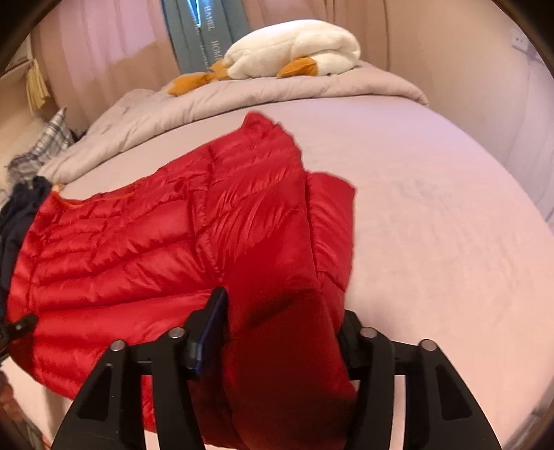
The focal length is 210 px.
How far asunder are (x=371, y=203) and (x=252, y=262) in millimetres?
182

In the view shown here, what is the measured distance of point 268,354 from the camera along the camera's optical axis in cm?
7.5

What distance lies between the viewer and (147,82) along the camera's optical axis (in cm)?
90.1

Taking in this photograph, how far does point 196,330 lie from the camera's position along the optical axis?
0.078 m

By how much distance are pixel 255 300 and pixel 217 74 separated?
88.0cm

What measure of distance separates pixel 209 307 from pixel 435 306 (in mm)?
185

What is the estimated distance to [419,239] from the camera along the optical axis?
0.193m

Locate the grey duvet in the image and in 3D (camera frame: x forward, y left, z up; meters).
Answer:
[277, 93], at (0.525, -0.003, 0.426)

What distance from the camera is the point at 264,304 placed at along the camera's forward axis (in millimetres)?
97

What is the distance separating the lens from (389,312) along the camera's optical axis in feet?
0.510

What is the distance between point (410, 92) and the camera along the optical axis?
1.602 feet

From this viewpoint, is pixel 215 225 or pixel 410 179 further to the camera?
pixel 410 179

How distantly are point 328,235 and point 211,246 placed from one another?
7.5 centimetres

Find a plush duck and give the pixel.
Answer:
(294, 48)

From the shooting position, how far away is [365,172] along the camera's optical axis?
27.2 cm

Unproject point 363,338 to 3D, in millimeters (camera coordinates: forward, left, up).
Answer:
(73, -34, -39)

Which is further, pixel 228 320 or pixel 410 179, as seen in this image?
pixel 410 179

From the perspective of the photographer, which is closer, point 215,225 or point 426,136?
point 215,225

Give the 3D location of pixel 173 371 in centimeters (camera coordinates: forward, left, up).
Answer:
(5.3, 3.3, -4.3)
